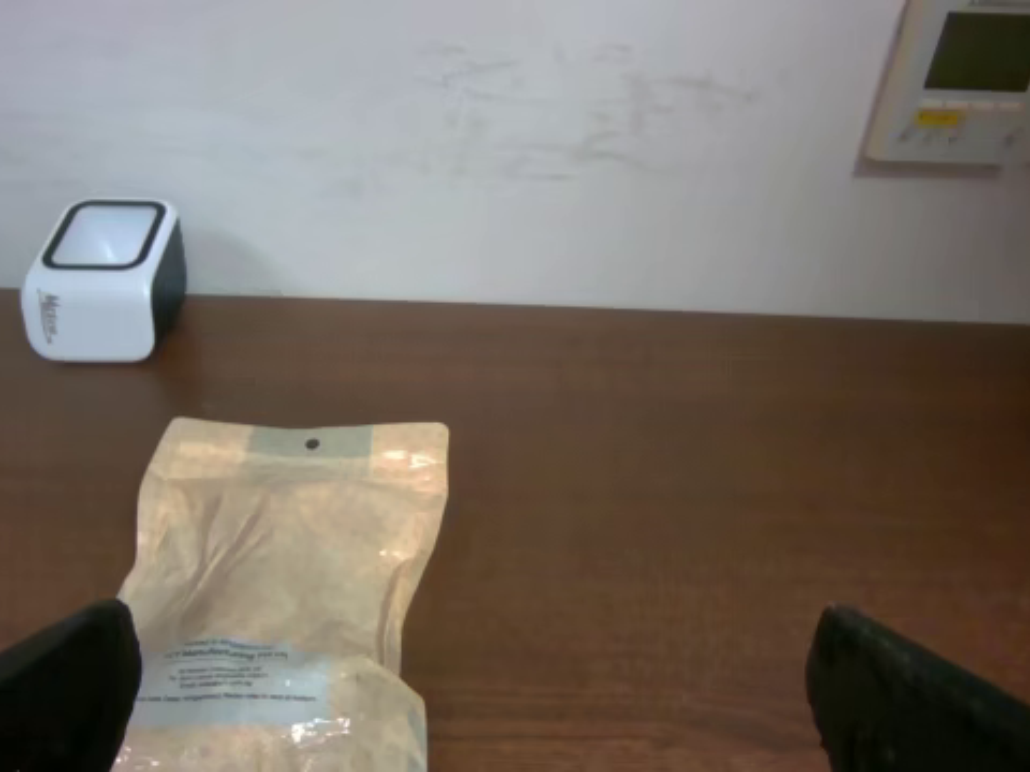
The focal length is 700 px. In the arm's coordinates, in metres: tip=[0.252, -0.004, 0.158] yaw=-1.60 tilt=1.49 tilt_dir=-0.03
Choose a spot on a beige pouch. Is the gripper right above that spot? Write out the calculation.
Beige pouch: at (288, 513)
Going straight down, the gripper lands: below the image
Offset right in the image ≈ -0.084 m
Offset up in the image ≈ 0.193 m
Image right, in the arm's axes = (cos(yaw), sin(yaw)) = (cos(-1.60), sin(-1.60)) = (-0.029, -1.000)
Image up, in the arm's axes = (-sin(yaw), cos(yaw)) = (1.000, -0.029)
Move = offset right × image right + offset up × image up = -0.084 × (-0.029, -1.000) + 0.193 × (1.000, -0.029) = (0.195, 0.078) m
Goal = tip + move = (0.252, -0.004) + (0.195, 0.078) = (0.447, 0.074) m
Distance to move = √(0.195² + 0.078²) = 0.210 m
Lined up (within 0.02 m)? 0.210 ≥ 0.02, so no
